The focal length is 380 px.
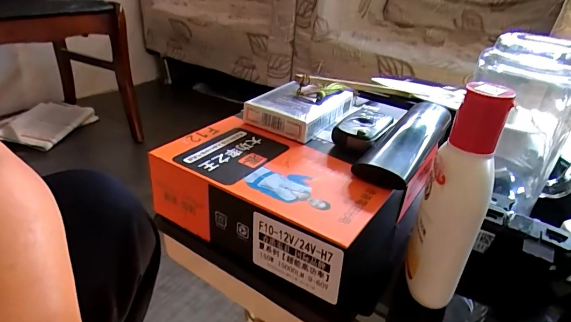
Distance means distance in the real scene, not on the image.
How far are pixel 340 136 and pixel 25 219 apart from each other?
24.1 cm

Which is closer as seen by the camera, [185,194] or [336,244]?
[336,244]

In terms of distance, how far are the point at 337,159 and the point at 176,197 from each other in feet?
0.384

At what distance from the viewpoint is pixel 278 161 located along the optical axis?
269 millimetres

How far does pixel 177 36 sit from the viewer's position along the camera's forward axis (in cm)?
158.0

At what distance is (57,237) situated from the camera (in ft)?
0.991

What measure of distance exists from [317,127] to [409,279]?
0.135 metres

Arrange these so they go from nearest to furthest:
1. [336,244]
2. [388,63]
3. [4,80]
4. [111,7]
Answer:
1. [336,244]
2. [388,63]
3. [111,7]
4. [4,80]

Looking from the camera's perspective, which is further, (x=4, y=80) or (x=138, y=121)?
(x=4, y=80)

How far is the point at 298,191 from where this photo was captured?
0.788 feet

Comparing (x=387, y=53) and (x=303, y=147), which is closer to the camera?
(x=303, y=147)

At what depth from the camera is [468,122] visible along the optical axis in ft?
0.648

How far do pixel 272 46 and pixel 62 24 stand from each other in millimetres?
635

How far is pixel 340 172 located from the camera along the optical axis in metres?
0.262

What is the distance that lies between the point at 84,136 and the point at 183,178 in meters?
1.401

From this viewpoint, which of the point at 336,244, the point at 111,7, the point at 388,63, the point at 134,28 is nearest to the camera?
the point at 336,244

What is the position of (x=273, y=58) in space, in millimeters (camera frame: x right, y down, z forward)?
(-40, -330, 1241)

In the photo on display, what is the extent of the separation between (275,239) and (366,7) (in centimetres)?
125.6

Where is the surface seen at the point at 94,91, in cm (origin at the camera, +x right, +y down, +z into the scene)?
(-75.3, -27.4, 152.3)

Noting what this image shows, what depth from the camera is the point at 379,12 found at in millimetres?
1458

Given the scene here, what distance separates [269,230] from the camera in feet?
0.743

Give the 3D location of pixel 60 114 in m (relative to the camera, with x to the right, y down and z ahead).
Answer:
(-0.838, -0.172, 1.434)

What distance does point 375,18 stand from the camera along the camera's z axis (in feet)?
4.691
